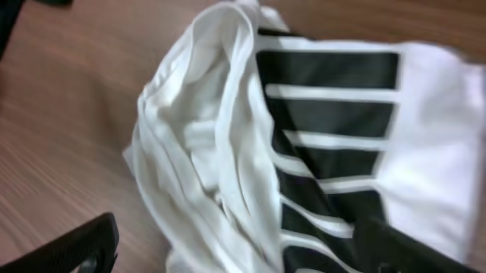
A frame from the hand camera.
Question: How far must the arm move sideways so the gripper is aligned with the cloth at x=304, y=135? No need to be exact.
Answer: right: 5 cm

Question: The white fabric at x=178, y=163: nearer than 8 cm to the end effector's fingertips? (yes/no)
Answer: no

Question: Is the cloth at x=304, y=135 still farther away than 5.1 cm along the line the tool tip is pointing? (yes/no)
Answer: yes

